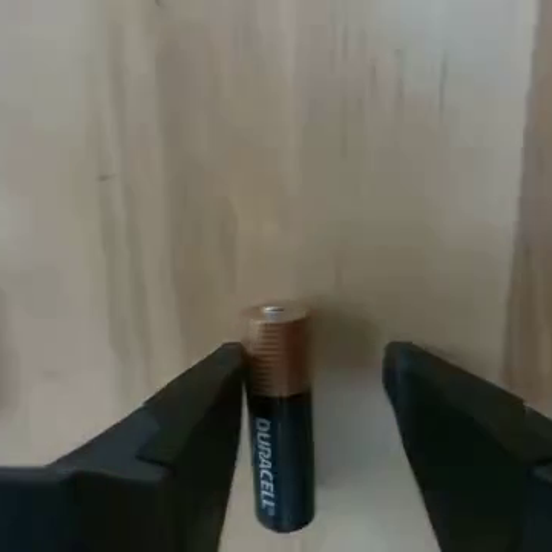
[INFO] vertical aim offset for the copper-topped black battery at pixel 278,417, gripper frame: 0.2 centimetres down
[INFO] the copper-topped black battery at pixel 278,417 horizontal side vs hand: left
